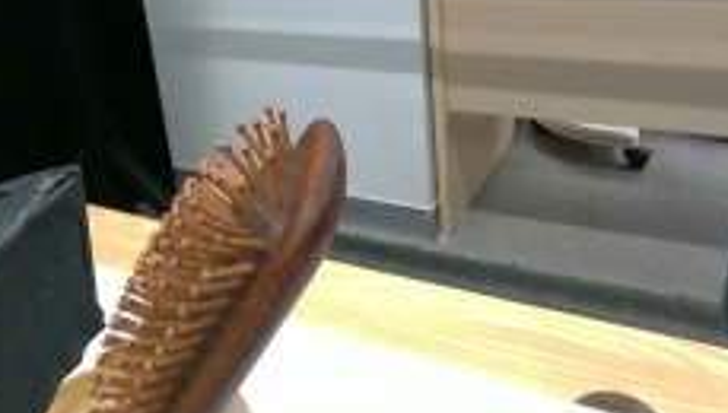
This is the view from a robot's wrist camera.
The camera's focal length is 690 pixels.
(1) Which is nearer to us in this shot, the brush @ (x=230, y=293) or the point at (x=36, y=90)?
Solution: The brush @ (x=230, y=293).
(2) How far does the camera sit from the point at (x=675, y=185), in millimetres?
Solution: 1749 mm.
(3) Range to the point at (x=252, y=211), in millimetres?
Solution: 189 mm.
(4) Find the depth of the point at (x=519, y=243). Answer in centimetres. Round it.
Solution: 160 cm.
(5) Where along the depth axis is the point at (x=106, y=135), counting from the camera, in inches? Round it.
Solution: 59 in.
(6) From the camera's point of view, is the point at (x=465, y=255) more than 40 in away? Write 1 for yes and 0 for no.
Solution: 1
